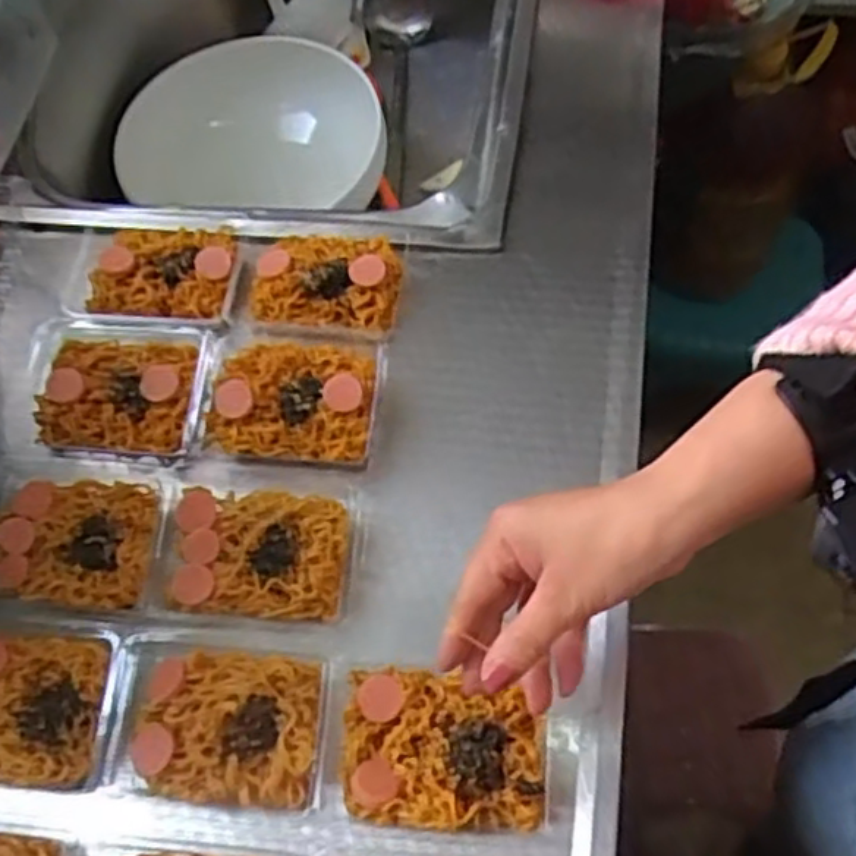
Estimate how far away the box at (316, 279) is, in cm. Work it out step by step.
Edge pixels: (253, 273), (401, 289)
Actual size ≈ 9.7 cm
Size in the image = √((401 − 253)² + (289 − 273)²) = 149 px
Focal length ≈ 910 px
Depth = focal length × actual size / size in the image = 910 × 9.7 / 149 = 59.2 cm
